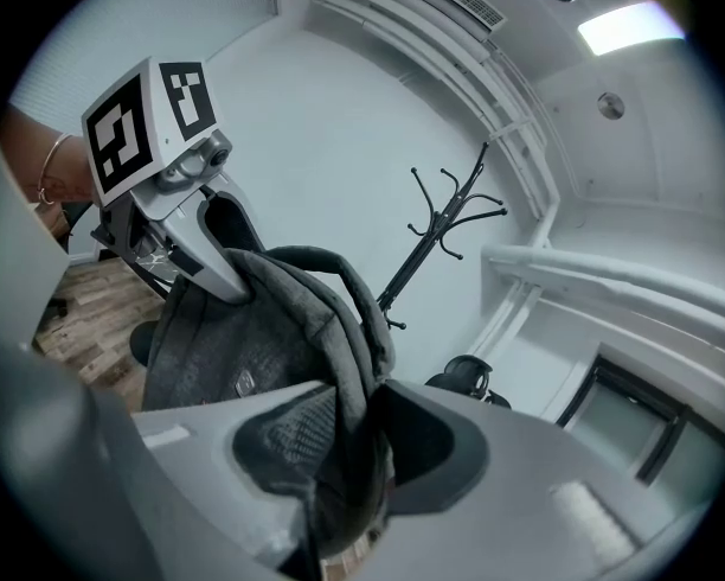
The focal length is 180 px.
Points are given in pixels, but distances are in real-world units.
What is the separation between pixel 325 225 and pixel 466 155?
142.4 centimetres

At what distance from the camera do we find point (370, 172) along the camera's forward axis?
1163 mm

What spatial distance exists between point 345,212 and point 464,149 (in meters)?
1.27

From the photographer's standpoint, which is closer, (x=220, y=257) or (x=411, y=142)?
(x=220, y=257)

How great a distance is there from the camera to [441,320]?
1.62 m

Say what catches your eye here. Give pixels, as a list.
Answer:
- bag (222,339)

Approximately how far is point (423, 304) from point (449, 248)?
1.783 feet

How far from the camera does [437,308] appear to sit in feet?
5.17

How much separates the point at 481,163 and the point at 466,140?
126.9cm

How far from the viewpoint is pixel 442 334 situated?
5.479 feet

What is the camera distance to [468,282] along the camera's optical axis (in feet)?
5.24

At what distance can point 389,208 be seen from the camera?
126.0 cm

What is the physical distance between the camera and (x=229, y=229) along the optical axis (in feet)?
0.53

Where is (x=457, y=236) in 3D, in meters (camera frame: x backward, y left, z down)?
(-1.443, -0.846, -0.481)

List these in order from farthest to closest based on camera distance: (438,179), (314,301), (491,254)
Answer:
(491,254) > (438,179) > (314,301)

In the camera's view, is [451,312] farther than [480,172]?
Yes

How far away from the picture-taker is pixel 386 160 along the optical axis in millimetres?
1160

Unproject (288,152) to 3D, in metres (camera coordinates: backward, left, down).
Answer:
(-1.013, 0.515, -0.962)
